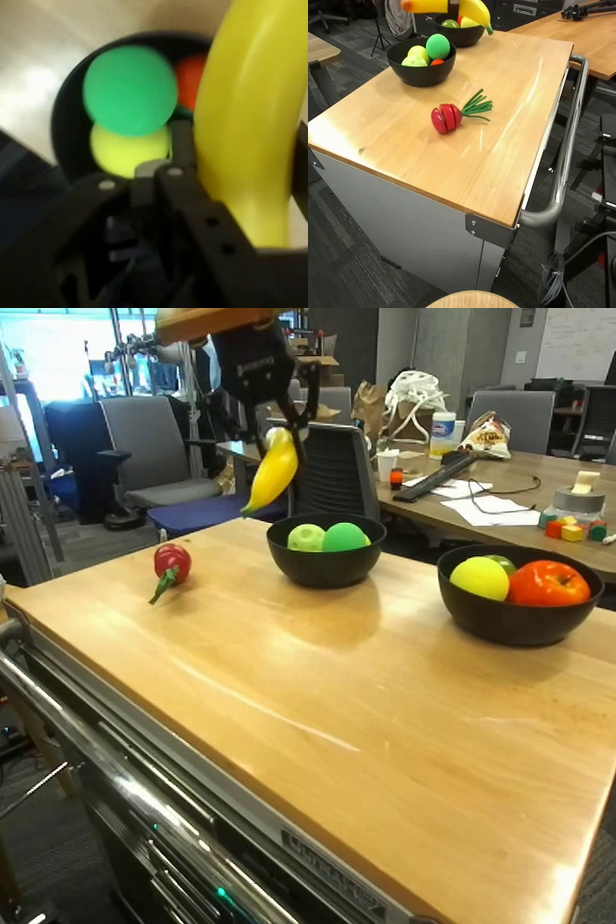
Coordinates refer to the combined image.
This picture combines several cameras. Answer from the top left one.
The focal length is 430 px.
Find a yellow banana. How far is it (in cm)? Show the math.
Location: (262, 84)
Endpoints: (207, 57), (307, 84)
Apparent size = sqrt((307 - 207)**2 + (84 - 57)**2) = 104 px
Real size ~ 3.5 cm
Depth = focal length * real size / apparent size = 430 * 3.5 / 104 = 14.5 cm
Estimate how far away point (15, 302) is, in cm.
7.9
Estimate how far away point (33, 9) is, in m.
0.329
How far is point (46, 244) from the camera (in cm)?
9.5
